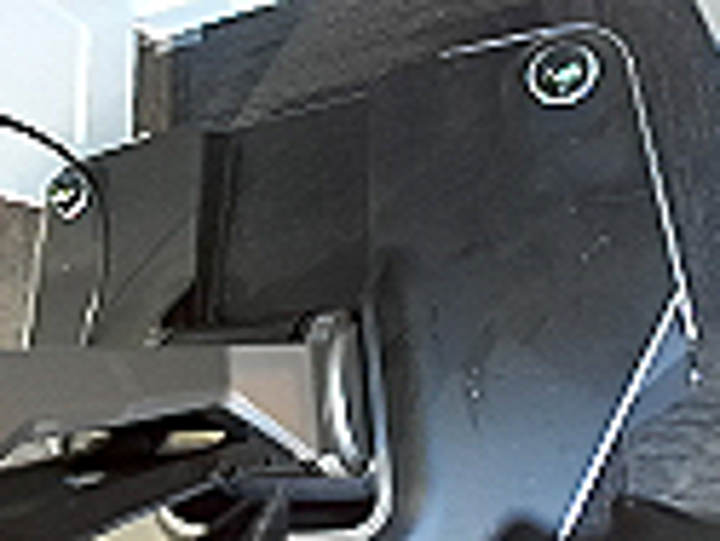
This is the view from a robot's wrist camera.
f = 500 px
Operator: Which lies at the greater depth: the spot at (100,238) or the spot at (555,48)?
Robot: the spot at (100,238)
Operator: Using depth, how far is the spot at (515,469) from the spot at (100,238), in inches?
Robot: 19.3 in
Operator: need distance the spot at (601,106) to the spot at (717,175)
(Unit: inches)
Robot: 12.5 in
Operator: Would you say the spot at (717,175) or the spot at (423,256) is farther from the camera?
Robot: the spot at (717,175)
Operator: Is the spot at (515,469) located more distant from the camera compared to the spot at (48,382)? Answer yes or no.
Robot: yes
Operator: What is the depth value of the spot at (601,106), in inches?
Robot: 16.3 in
